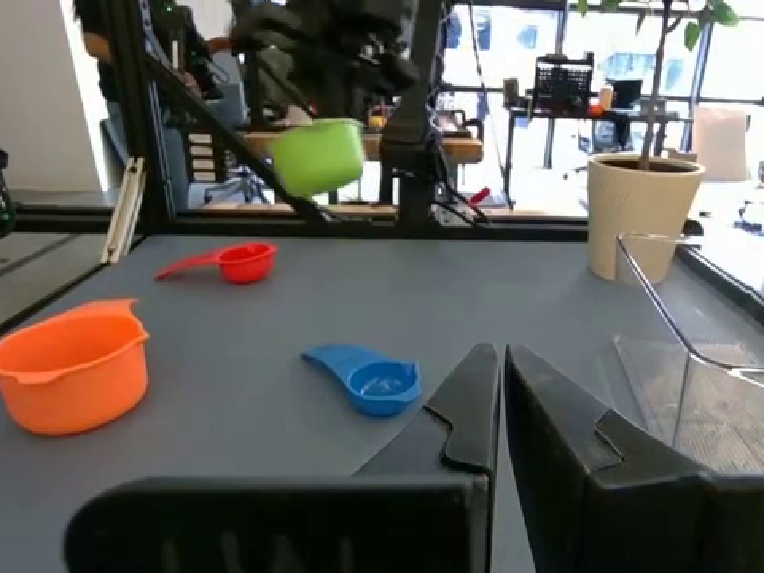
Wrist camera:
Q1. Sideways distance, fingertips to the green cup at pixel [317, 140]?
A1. left 11.7 centimeters

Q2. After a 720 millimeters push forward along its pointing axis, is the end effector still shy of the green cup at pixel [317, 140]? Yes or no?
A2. no

